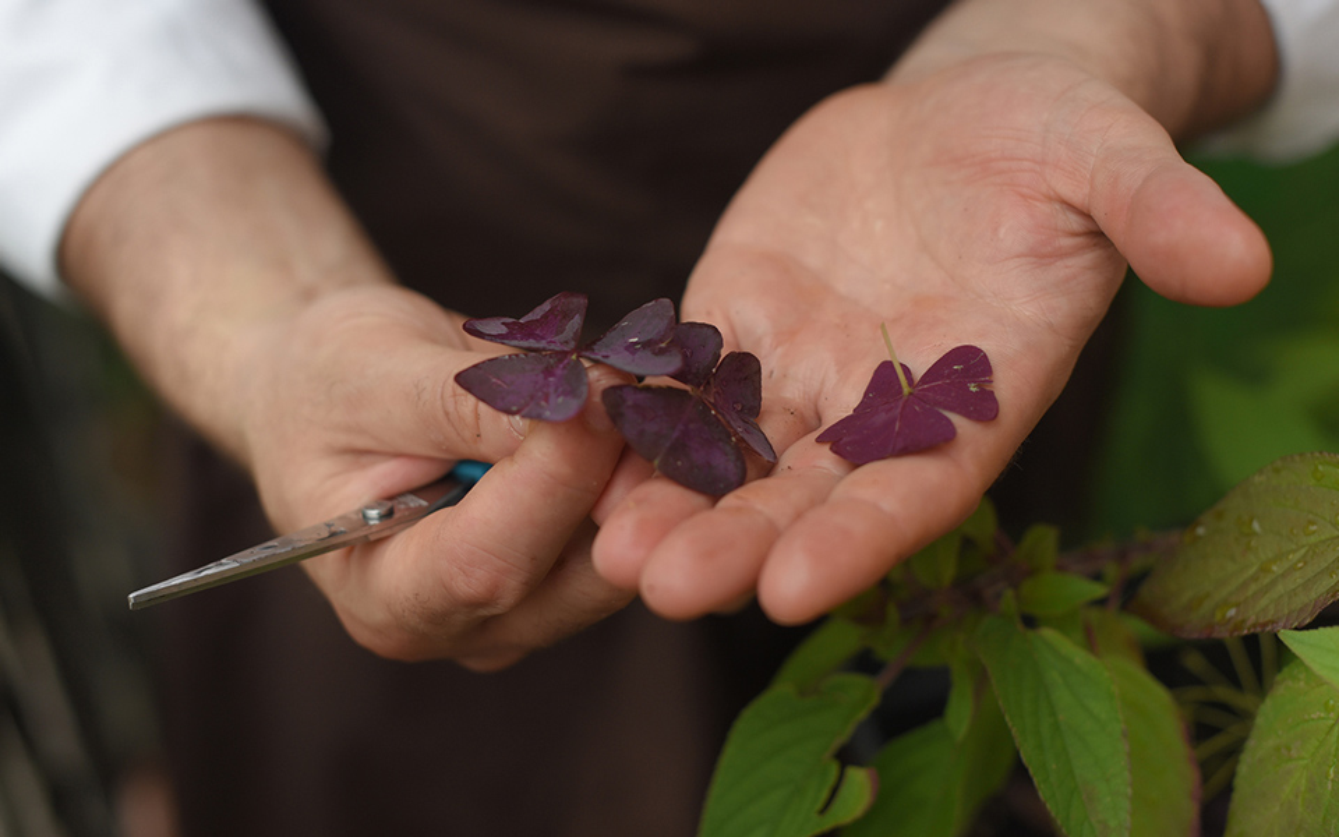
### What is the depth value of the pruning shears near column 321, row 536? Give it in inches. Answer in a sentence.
Seen from the camera, the pruning shears near column 321, row 536 lies at a depth of 10.8 inches.

